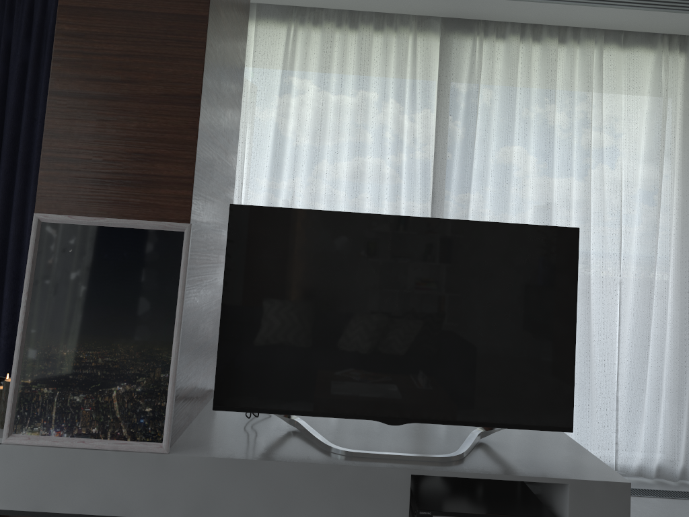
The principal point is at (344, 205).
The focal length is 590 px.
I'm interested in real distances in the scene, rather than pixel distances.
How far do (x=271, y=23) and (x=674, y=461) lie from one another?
3.39 metres

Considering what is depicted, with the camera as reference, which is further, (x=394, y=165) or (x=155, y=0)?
(x=394, y=165)

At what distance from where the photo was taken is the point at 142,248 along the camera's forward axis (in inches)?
74.5

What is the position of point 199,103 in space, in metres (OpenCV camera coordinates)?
(-0.47, -0.33, 1.95)

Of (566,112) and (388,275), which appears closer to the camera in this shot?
(388,275)

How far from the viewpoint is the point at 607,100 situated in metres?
3.52

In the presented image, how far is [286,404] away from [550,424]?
0.90 metres

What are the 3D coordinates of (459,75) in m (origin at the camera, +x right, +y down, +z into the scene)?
(0.68, -0.77, 3.51)

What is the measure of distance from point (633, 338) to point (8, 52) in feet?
12.9

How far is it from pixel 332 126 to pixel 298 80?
0.34 m

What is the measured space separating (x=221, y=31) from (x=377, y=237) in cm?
95

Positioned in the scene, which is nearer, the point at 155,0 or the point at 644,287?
the point at 155,0

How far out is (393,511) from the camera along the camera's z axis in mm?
1797

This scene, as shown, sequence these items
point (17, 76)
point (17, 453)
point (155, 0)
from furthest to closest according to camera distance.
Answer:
point (17, 76) → point (155, 0) → point (17, 453)

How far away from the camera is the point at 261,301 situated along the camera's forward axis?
2.04m

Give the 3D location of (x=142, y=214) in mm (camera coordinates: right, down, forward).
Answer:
(-648, 29, 1911)

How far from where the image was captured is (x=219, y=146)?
2.29 m

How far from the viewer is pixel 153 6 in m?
1.97

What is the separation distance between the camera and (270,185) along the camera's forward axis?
3392mm

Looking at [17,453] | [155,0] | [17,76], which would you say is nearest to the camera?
[17,453]

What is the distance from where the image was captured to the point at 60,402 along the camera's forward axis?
1.82 metres

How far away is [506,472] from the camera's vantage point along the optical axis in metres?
1.84

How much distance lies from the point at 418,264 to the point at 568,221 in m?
1.70
